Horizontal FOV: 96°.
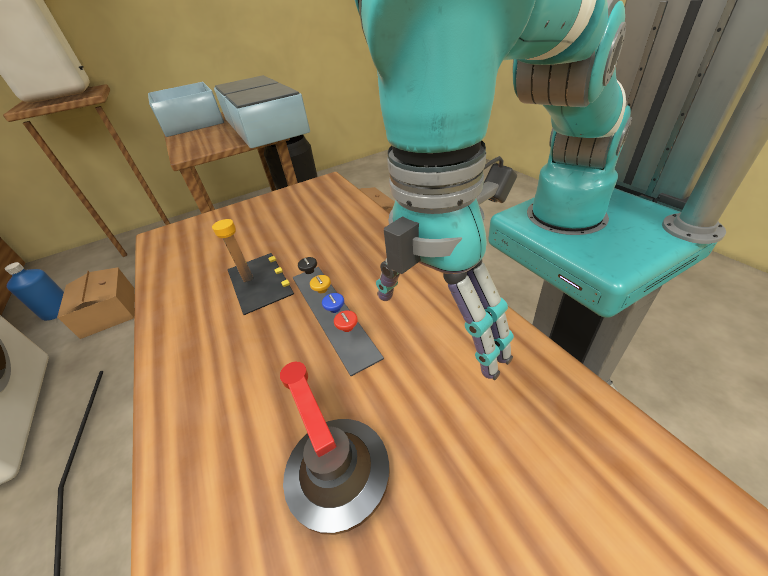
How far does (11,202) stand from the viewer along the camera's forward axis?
239.8cm

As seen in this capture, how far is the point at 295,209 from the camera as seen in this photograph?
1.126 metres

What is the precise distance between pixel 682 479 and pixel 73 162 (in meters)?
3.458

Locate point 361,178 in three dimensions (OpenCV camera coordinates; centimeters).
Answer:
(-20.4, -99.2, 312.9)

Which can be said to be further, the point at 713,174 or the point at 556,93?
the point at 713,174

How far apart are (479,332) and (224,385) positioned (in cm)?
55.1

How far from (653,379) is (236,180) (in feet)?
10.434

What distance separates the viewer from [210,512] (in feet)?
1.568

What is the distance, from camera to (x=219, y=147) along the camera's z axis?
5.804 feet

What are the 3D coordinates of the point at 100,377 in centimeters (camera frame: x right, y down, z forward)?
(-137.6, 43.4, 167.6)

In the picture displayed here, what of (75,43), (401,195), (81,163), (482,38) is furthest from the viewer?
(81,163)

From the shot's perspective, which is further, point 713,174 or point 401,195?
point 713,174

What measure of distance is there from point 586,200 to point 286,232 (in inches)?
30.20

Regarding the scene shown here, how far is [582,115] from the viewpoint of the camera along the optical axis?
41.7 cm

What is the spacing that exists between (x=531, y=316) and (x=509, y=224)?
44.96 inches

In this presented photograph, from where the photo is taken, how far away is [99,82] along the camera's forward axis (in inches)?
90.20

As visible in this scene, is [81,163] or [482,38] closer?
[482,38]

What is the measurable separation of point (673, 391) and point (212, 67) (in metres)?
3.346

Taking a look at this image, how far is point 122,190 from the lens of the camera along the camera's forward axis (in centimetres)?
267.2

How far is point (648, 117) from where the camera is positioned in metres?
0.653

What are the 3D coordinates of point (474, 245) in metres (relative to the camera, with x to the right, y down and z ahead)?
(0.058, -0.027, 0.221)

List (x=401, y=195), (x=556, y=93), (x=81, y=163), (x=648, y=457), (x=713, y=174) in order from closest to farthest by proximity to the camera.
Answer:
(x=401, y=195) < (x=556, y=93) < (x=648, y=457) < (x=713, y=174) < (x=81, y=163)

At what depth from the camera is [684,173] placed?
64.1 centimetres
